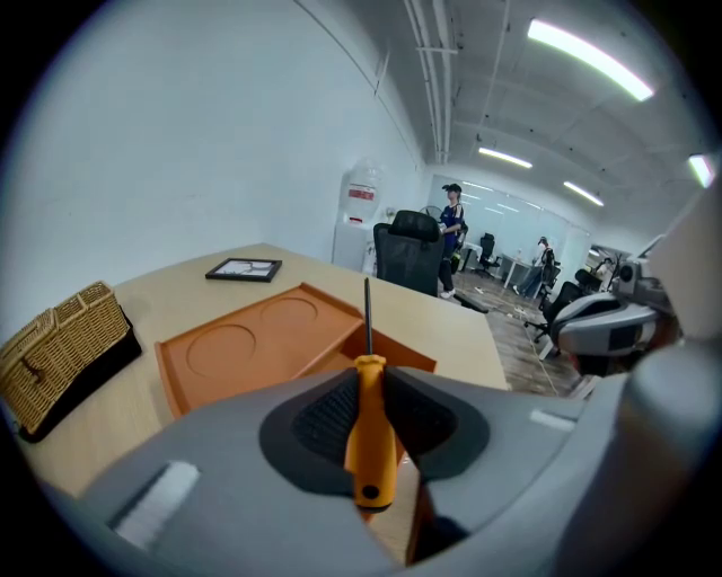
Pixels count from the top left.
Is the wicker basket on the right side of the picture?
No, it's on the left.

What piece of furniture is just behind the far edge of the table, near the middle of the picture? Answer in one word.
Chair

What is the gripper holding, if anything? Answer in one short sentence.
It is holding a screwdriver with an orange handle.

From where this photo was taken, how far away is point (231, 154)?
About 44.8 cm

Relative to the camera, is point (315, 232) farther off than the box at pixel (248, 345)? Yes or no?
Yes

